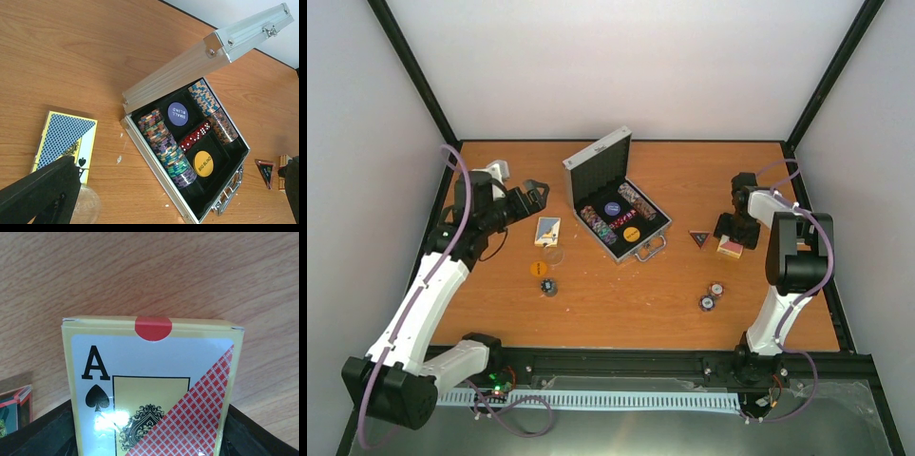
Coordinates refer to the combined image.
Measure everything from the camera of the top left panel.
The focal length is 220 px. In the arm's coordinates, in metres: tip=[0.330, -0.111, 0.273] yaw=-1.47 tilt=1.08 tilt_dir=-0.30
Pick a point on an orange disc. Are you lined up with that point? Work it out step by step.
Orange disc: at (202, 163)
Where the gripper would land if lowered straight down: (61, 198)
Offset right in the picture ≈ 0.228 m
Offset up in the picture ≈ 0.068 m
Picture right, in the arm's axes = (cos(yaw), sin(yaw)) = (cos(-1.47), sin(-1.47)) = (0.101, -0.995)
Picture up, in the arm's axes = (-sin(yaw), cos(yaw)) = (0.995, 0.101)
Move = offset right * picture right + offset up * picture up = 0.228 * (0.101, -0.995) + 0.068 * (0.995, 0.101) = (0.091, -0.220) m
Target = tip + move = (0.330, -0.111) + (0.091, -0.220) = (0.421, -0.331) m
Length of the move = sqrt(0.091^2 + (-0.220)^2) = 0.238 m
Lined up (within 0.02 m)? 0.238 >= 0.02, so no
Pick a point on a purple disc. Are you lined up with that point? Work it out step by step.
Purple disc: at (177, 113)
Where the gripper would land if lowered straight down: (61, 198)
Offset right in the picture ≈ 0.167 m
Offset up in the picture ≈ 0.155 m
Picture right, in the arm's axes = (cos(yaw), sin(yaw)) = (cos(-1.47), sin(-1.47)) = (0.101, -0.995)
Picture up, in the arm's axes = (-sin(yaw), cos(yaw)) = (0.995, 0.101)
Move = offset right * picture right + offset up * picture up = 0.167 * (0.101, -0.995) + 0.155 * (0.995, 0.101) = (0.171, -0.151) m
Target = tip + move = (0.330, -0.111) + (0.171, -0.151) = (0.501, -0.262) m
Length of the move = sqrt(0.171^2 + (-0.151)^2) = 0.228 m
Lined up (within 0.02 m)? 0.228 >= 0.02, so no
